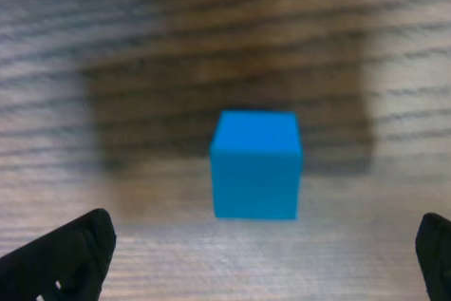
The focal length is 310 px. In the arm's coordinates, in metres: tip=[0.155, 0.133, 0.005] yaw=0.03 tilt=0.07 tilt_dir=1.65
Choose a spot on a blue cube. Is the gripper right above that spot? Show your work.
Blue cube: at (256, 162)
Going straight down, the gripper lands at: (264, 228)
Offset right in the picture ≈ -0.002 m
Offset up in the picture ≈ 0.025 m
Picture right, in the arm's axes = (cos(yaw), sin(yaw)) = (cos(0.03), sin(0.03)) = (1.000, 0.030)
Picture up, in the arm's axes = (-sin(yaw), cos(yaw)) = (-0.030, 1.000)
Move = offset right × picture right + offset up × picture up = -0.002 × (1.000, 0.030) + 0.025 × (-0.030, 1.000) = (-0.003, 0.025) m
Goal = tip + move = (0.155, 0.133) + (-0.003, 0.025) = (0.152, 0.158) m
Length of the move = √((-0.003)² + 0.025²) = 0.025 m
Lined up (within 0.02 m)? 0.025 ≥ 0.02, so no
